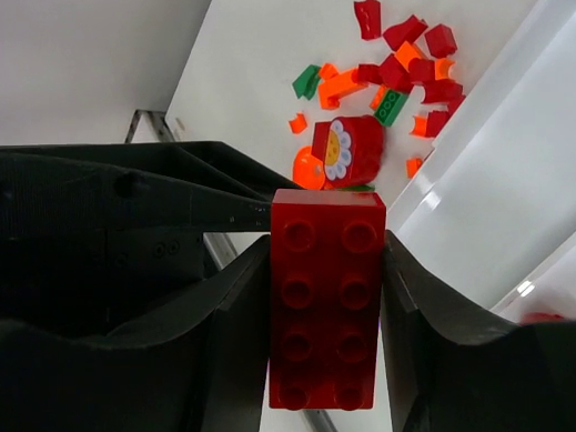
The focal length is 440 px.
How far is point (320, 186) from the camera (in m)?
0.424
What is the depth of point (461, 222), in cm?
33.6
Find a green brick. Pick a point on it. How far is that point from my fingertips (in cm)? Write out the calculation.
Where the fingertips would meet: pixel (328, 241), depth ≈ 14.9 cm
Green brick: pixel (392, 103), depth ≈ 37.0 cm
Ahead = object depth − fingertip depth = 37.0 − 14.9 = 22.1 cm
Right of the fingertips ≈ 4.6 cm
Down from the fingertips ≈ -8.7 cm
Total distance = √(ahead² + right² + down²) = √(22.1² + 4.6² + (-8.7)²) = 24.2 cm
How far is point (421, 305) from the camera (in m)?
0.083
